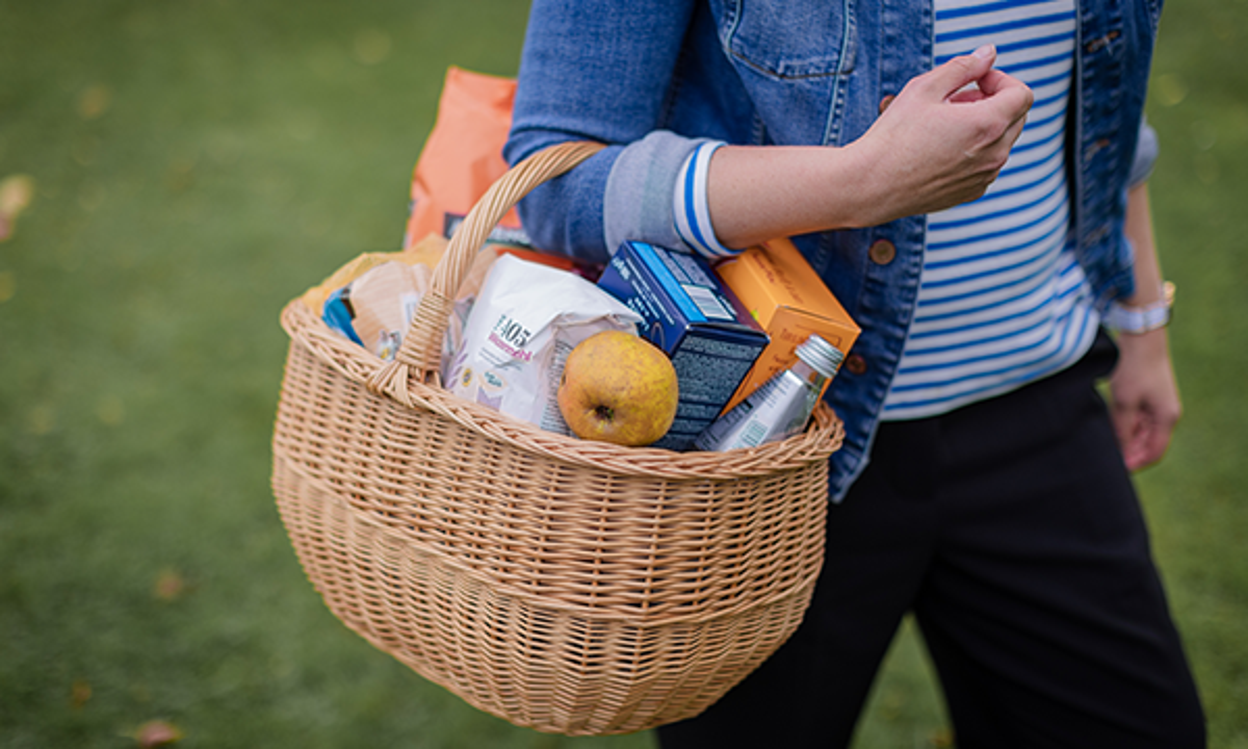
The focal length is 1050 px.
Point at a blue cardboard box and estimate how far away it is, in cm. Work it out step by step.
Location: (687, 329)
Endpoints: (643, 242), (722, 408)
Apparent size = sqrt((722 - 643)**2 + (408 - 242)**2) = 184 px
True size ~ 12.1 cm
Distance = focal length * true size / apparent size = 1050 * 12.1 / 184 = 69.0 cm
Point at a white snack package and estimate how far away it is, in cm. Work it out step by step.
Location: (529, 338)
Endpoints: (473, 400), (583, 279)
Apparent size = sqrt((583 - 473)**2 + (400 - 279)**2) = 164 px
True size ~ 10.9 cm
Distance = focal length * true size / apparent size = 1050 * 10.9 / 164 = 69.8 cm
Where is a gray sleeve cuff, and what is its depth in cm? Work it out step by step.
Location: (645, 192)
Endpoints: (612, 252), (666, 132)
Apparent size = sqrt((666 - 612)**2 + (252 - 132)**2) = 132 px
True size ~ 8.8 cm
Distance = focal length * true size / apparent size = 1050 * 8.8 / 132 = 70.0 cm
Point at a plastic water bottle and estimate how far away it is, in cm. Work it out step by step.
Location: (776, 402)
Endpoints: (710, 450), (843, 352)
Apparent size = sqrt((843 - 710)**2 + (450 - 352)**2) = 165 px
True size ~ 11.0 cm
Distance = focal length * true size / apparent size = 1050 * 11.0 / 165 = 70.0 cm
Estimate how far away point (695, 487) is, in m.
0.659
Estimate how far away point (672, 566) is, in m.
0.662
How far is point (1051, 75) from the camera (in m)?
0.755
